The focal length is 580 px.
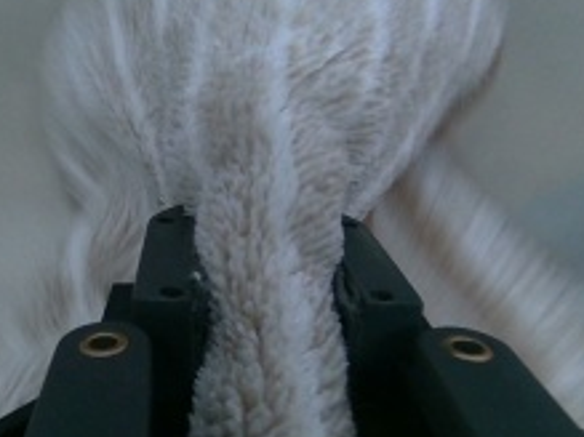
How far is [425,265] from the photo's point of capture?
5.02 inches

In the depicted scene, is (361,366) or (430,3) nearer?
(361,366)

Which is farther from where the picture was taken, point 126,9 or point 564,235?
point 564,235

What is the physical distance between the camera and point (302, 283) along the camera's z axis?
0.083 metres

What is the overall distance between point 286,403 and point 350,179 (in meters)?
0.042

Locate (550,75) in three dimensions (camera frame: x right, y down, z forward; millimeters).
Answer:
(76, -43, 188)

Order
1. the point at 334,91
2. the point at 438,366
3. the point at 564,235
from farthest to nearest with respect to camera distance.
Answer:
the point at 564,235 > the point at 334,91 > the point at 438,366

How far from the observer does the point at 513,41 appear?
195 millimetres

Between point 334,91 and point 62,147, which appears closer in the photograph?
point 334,91

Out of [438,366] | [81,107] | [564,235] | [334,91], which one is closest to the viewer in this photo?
[438,366]

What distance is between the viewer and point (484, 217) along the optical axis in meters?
0.148

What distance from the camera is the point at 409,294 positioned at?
0.080 meters

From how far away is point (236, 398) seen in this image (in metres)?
0.074

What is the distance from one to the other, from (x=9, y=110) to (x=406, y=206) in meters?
0.107

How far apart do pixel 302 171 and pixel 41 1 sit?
13.2cm

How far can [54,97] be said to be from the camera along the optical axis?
0.151 meters

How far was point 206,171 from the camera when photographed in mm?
93

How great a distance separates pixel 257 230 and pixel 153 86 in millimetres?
41

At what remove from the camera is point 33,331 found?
4.22 inches

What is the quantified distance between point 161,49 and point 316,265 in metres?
0.054

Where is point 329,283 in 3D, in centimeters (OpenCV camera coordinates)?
(0.5, 0.9, 8.5)

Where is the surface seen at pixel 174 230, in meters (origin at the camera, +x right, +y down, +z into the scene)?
(-0.019, 0.002, 0.091)
